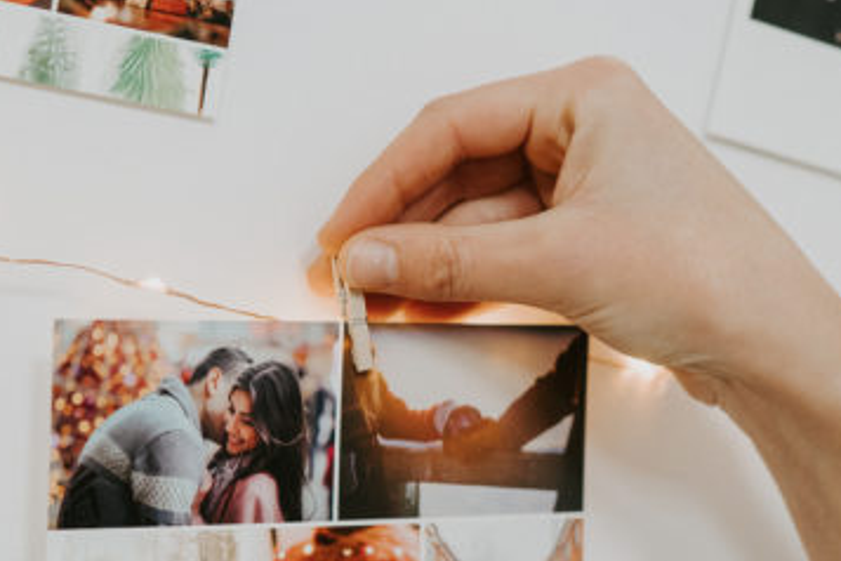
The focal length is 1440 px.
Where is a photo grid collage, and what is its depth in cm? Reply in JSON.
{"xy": [312, 519], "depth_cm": 38.1}
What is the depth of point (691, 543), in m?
0.433
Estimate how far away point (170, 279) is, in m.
0.383
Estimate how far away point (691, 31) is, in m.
0.429
